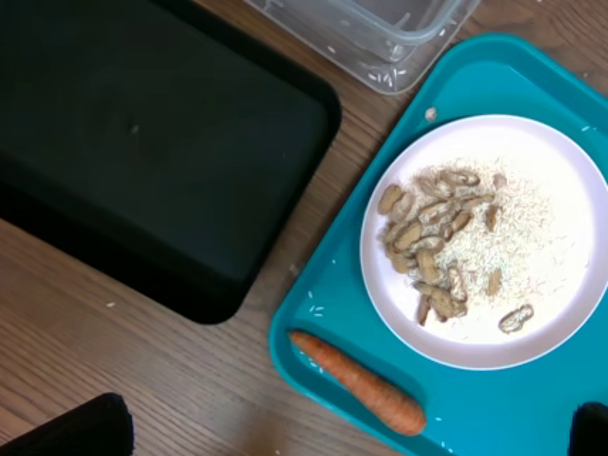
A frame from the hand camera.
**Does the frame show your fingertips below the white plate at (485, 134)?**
Yes.

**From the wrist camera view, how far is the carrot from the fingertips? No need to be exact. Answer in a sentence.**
From the end effector fingertips to the carrot it is 0.27 m.

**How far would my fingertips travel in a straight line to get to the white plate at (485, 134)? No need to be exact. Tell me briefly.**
The white plate sits 0.28 m from the gripper's fingertips.

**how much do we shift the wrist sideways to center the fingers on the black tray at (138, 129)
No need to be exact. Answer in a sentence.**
The lateral offset of the black tray from the gripper fingertips is 0.16 m left.

